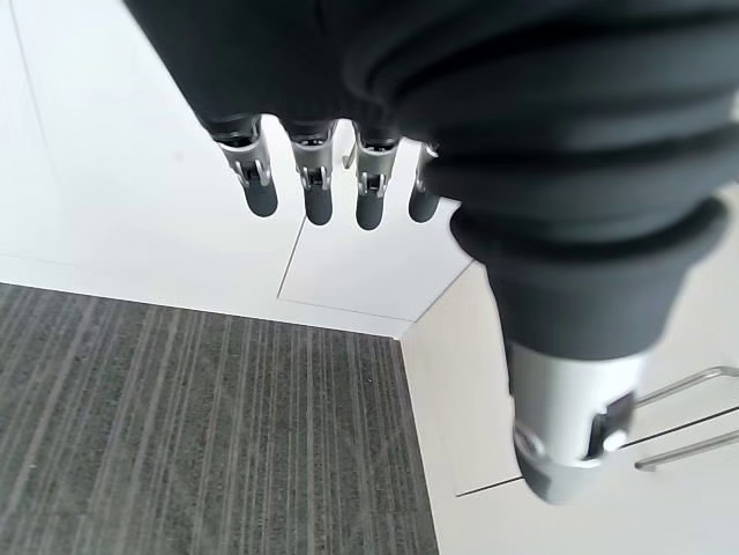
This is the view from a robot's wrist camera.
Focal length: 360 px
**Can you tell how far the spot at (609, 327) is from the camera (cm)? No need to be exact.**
The spot at (609, 327) sits about 5 cm away.

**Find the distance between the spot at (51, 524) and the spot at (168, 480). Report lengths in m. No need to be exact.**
Looks like 0.15 m.

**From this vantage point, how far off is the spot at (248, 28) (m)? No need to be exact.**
Approximately 0.06 m.

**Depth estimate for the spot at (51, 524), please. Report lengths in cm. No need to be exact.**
51 cm, roughly.

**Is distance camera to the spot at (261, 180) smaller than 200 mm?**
Yes

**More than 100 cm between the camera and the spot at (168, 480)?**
No

